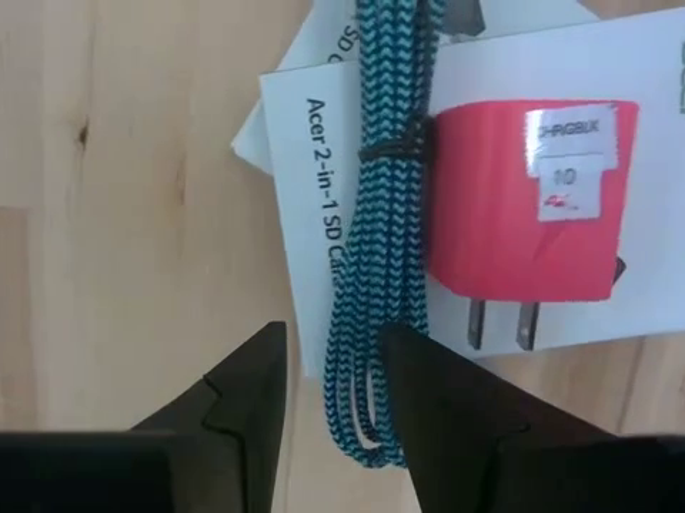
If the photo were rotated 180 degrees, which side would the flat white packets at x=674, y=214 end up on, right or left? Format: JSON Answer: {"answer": "left"}
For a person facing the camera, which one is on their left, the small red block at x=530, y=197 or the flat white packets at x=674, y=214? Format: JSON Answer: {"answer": "the flat white packets"}
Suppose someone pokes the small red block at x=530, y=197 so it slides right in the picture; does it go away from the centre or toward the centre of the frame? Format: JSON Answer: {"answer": "away from the centre"}
